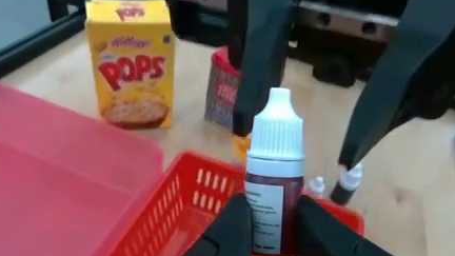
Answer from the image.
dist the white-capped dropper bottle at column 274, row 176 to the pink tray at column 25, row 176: 0.284 m
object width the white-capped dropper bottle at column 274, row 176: 0.016 m
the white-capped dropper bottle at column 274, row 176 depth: 0.094 m
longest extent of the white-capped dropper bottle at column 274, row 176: 0.047 m
